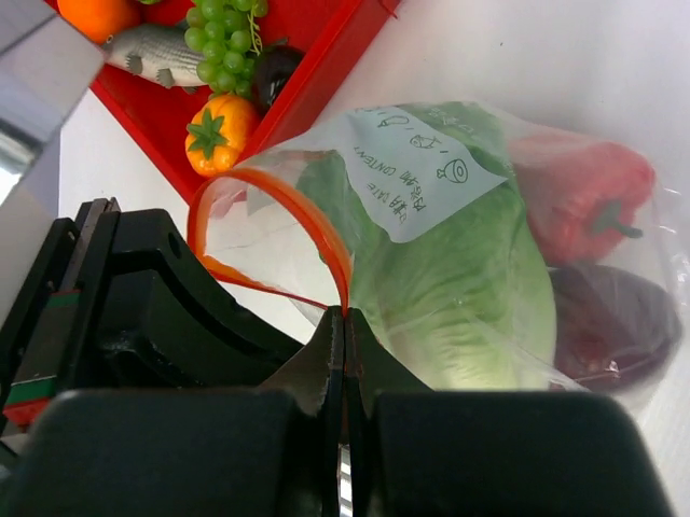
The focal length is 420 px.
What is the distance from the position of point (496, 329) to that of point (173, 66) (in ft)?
1.353

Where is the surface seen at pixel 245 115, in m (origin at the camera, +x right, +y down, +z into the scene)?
(-0.092, -0.130, 0.370)

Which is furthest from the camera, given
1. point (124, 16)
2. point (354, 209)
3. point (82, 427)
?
point (124, 16)

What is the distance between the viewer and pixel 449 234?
175 millimetres

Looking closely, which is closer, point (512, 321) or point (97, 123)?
point (512, 321)

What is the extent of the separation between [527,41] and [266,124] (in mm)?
213

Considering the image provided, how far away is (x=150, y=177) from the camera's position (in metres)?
0.510

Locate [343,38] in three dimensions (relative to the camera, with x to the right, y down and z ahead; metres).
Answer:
(-0.004, -0.170, 0.317)

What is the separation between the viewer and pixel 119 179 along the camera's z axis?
535 mm

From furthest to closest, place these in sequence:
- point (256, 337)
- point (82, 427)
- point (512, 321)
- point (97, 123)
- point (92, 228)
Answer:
point (97, 123), point (512, 321), point (256, 337), point (92, 228), point (82, 427)

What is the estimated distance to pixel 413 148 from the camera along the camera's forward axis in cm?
18.1

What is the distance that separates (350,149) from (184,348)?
113mm

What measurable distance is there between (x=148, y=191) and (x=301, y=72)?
0.956ft

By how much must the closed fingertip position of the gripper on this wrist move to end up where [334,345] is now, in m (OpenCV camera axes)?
(-0.002, 0.002, -0.041)

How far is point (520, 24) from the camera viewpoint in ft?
1.058

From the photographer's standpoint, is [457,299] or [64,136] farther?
[64,136]

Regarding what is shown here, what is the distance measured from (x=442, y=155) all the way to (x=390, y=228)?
0.041 meters

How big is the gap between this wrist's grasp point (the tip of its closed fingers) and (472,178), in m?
0.082

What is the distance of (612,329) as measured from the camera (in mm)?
313

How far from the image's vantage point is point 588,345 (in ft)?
1.038

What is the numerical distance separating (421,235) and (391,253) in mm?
15

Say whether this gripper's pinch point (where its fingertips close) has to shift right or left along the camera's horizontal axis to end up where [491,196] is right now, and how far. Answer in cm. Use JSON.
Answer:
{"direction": "right", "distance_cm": 6.1}

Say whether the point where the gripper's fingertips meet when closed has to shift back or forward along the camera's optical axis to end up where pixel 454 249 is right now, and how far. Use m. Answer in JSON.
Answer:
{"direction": "forward", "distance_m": 0.027}

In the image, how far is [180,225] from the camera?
495 millimetres

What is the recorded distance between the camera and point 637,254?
30.7 centimetres

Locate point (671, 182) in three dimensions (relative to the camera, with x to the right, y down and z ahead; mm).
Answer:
(227, -57, 294)
